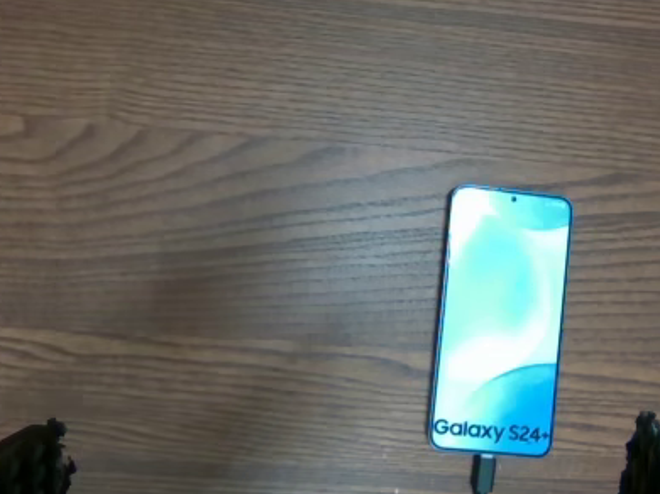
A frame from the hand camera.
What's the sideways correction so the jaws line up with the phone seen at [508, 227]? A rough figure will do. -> 11 cm to the right
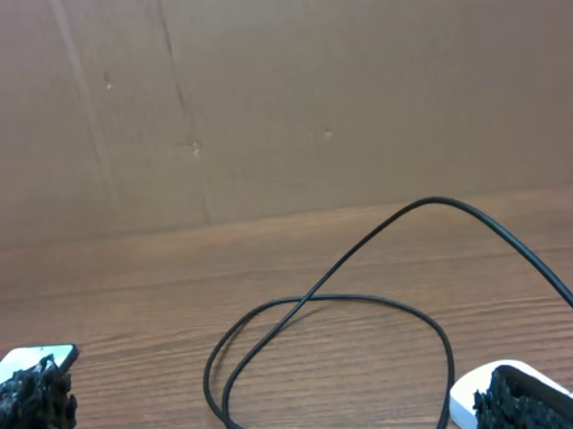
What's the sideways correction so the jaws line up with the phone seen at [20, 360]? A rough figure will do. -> 26 cm to the left
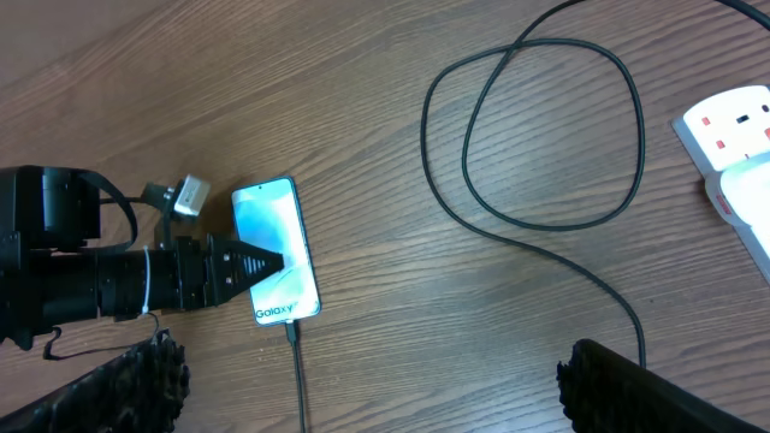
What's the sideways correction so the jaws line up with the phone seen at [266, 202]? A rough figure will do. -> 13 cm to the left
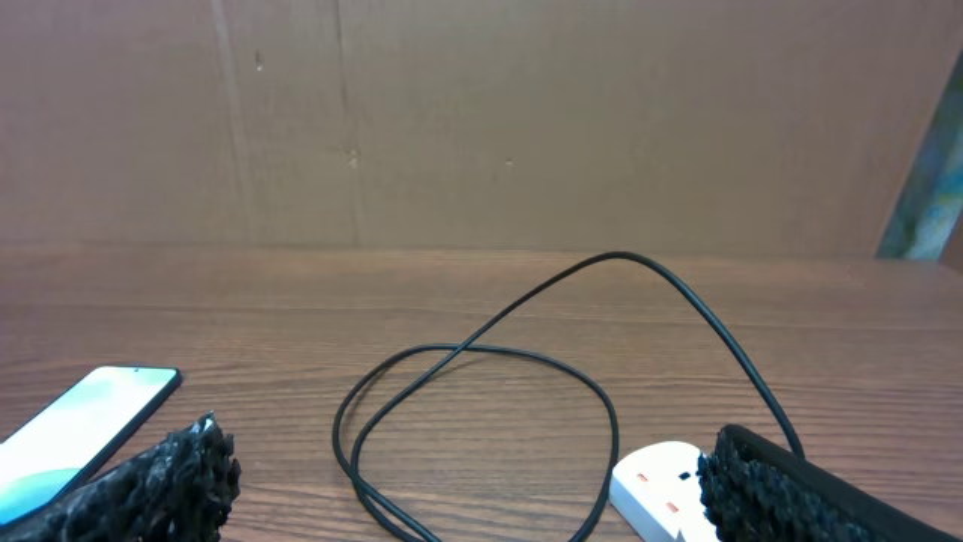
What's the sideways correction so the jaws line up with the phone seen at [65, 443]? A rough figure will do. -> 28 cm to the left
